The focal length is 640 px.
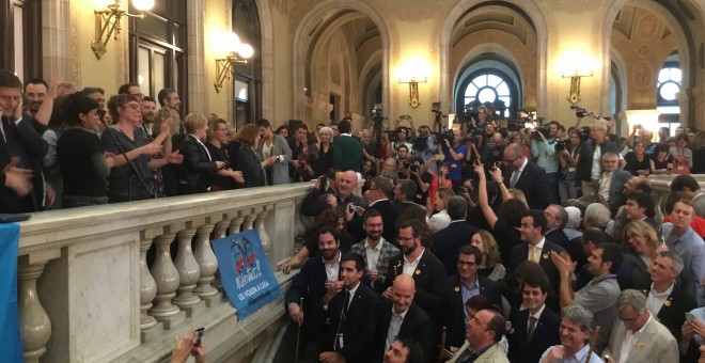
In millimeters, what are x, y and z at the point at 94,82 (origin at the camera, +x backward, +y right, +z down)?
(-8531, -3414, -1307)

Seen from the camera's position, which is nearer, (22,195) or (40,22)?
(22,195)

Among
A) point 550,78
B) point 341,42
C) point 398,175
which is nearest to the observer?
point 398,175

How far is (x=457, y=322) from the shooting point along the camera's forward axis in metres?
4.86

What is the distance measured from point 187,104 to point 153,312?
8.82 metres

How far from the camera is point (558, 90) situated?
53.0 feet

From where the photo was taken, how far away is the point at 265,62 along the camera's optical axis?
1537 centimetres

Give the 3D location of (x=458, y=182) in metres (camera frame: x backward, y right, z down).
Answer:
(-10.29, 1.70, 0.01)

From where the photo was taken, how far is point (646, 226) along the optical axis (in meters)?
4.82

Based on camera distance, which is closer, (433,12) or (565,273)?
(565,273)

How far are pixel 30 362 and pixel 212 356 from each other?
1312 mm

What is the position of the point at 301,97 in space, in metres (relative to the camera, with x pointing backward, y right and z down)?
(-17.06, -1.34, -2.22)

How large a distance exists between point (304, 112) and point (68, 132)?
14101 mm

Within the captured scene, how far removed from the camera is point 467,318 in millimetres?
4809

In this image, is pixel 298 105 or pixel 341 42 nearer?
pixel 298 105

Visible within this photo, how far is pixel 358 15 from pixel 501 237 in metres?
15.0

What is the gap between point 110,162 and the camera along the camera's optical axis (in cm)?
392

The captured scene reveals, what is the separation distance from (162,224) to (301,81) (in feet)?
46.0

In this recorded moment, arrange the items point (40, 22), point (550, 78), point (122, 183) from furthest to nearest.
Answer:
point (550, 78), point (40, 22), point (122, 183)

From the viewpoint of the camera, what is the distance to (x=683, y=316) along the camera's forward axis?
423cm

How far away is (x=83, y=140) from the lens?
11.6 feet

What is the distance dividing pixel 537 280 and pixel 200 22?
9156 mm

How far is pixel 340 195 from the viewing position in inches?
252
